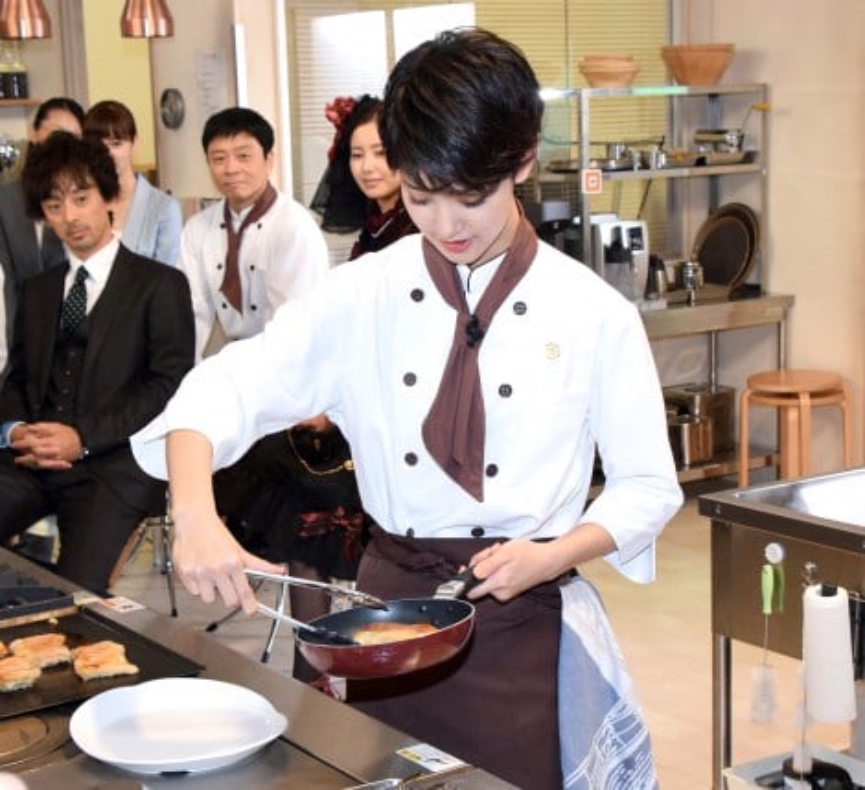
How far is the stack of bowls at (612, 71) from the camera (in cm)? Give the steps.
Endpoints: (578, 70), (638, 70)
Actual size ≈ 22.0 cm
Apparent size = 638 - 578 = 60 px
Focal length ≈ 1540 px
Depth = focal length · actual size / apparent size = 1540 · 22.0 / 60 = 564.7 cm
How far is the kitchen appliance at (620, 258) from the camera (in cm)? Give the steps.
Endpoints: (633, 220), (633, 301)
Actual size ≈ 29.8 cm
Apparent size = 301 - 220 = 81 px
Depth = focal length · actual size / apparent size = 1540 · 29.8 / 81 = 566.6 cm
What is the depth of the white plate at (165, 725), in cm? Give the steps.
Endpoints: (69, 731), (288, 722)
Actual size ≈ 23.2 cm
Apparent size = √((288 - 69)² + (731 - 722)²) = 219 px
Depth = focal length · actual size / apparent size = 1540 · 23.2 / 219 = 163.1 cm
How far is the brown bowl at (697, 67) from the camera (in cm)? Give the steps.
Endpoints: (660, 53), (734, 53)
Actual size ≈ 28.2 cm
Apparent size = 734 - 660 = 74 px
Depth = focal length · actual size / apparent size = 1540 · 28.2 / 74 = 586.9 cm
